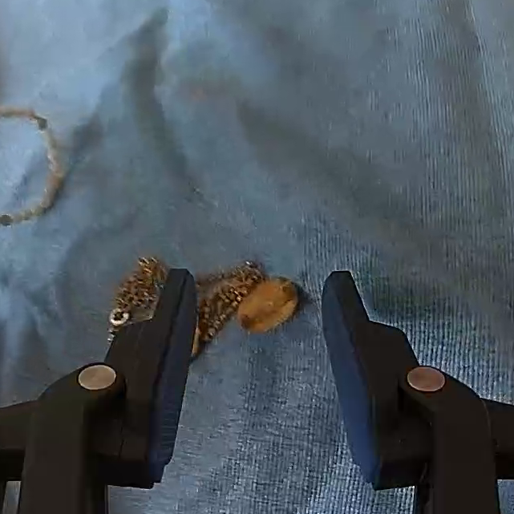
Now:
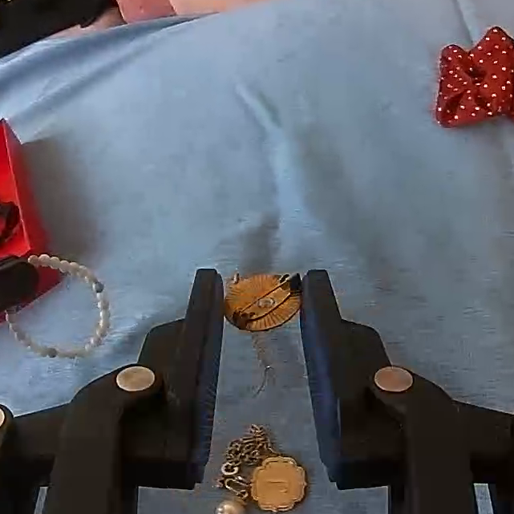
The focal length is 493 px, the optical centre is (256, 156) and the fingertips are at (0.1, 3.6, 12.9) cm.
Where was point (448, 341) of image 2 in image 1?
[378, 121]
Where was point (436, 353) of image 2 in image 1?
[365, 136]
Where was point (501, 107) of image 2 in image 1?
out of view
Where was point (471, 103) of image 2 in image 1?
out of view
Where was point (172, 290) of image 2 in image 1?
[67, 115]
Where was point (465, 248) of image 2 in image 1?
[390, 11]
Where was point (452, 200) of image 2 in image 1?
out of view
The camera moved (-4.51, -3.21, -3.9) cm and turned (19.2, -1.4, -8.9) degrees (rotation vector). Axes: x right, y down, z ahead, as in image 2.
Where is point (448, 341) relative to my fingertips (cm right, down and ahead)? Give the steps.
Match in image 1: (378, 121)
Lens distortion: too large to triangulate
Depth ≈ 19.4 cm
Right of the camera ≈ 8.4 cm
Down from the camera ≈ 8.1 cm
Offset = (right, down, depth) − fingertips = (8.4, 8.1, 19.4) − (0.1, 3.6, 12.9) = (8.3, 4.5, 6.5) cm
If I closed now, would that point be between the fingertips? no
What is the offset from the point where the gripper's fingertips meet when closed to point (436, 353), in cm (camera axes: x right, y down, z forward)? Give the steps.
Match in image 1: (365, 136)
Lens distortion: too large to triangulate
Depth ≈ 19.3 cm
Right of the camera ≈ 7.9 cm
Down from the camera ≈ 8.6 cm
Offset = (right, down, depth) − fingertips = (7.9, 8.6, 19.3) − (0.1, 3.6, 12.9) = (7.8, 5.0, 6.4) cm
If I closed now, would that point be between the fingertips? no
